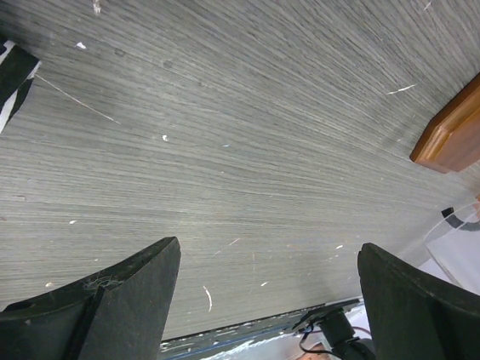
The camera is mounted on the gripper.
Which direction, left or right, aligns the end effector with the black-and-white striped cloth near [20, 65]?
left
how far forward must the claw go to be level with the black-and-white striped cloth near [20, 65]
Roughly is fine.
2 cm
